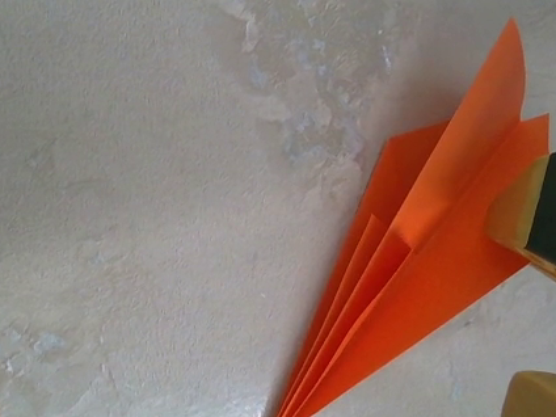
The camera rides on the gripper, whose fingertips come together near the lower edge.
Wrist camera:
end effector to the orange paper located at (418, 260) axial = 11.9cm
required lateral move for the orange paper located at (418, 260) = Right
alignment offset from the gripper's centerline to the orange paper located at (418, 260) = Right by 7.5cm; down by 4.3cm
